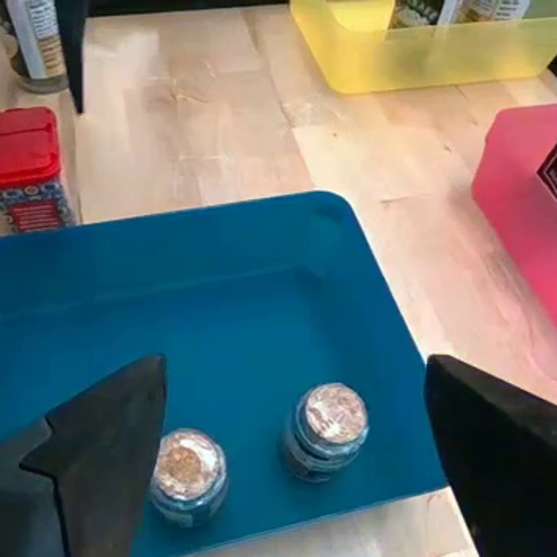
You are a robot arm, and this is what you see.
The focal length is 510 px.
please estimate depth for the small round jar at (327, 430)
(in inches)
9.6 in
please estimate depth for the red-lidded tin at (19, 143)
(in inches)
12.3 in
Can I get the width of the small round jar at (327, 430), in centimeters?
3.6 cm
